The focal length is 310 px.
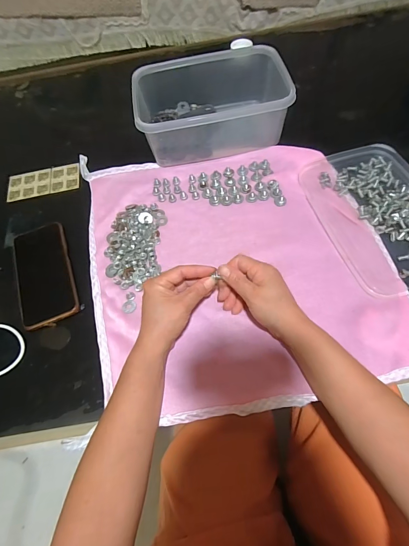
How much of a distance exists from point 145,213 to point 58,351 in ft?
0.764

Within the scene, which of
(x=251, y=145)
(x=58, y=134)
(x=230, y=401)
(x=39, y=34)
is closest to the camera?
(x=230, y=401)

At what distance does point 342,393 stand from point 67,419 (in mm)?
304

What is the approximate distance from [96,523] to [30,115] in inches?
27.02

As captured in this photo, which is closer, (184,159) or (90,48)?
(184,159)

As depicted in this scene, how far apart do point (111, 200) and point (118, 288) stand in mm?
157

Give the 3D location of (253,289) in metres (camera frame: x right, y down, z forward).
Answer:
(0.056, 0.018, 0.346)

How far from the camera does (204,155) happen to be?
52.0 centimetres

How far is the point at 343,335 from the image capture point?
1.209 feet

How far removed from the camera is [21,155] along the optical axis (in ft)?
1.851

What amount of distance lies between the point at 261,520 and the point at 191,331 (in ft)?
0.768

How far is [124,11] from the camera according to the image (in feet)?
3.087

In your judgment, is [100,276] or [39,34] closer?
[100,276]

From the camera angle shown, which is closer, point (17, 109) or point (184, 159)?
point (184, 159)

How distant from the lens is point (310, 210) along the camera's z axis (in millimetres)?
456

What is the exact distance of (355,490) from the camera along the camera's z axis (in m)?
0.349

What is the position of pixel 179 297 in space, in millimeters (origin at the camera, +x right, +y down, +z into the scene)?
(-29, 29, 358)

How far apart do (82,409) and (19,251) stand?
0.831 feet

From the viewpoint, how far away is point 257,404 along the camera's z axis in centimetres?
34.6

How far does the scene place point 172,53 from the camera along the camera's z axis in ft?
2.243

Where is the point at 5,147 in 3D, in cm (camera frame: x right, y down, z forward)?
(-37.1, -23.4, 57.2)

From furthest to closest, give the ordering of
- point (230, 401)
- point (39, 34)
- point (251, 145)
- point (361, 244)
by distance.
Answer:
1. point (39, 34)
2. point (251, 145)
3. point (361, 244)
4. point (230, 401)

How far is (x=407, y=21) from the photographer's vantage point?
1.985 ft
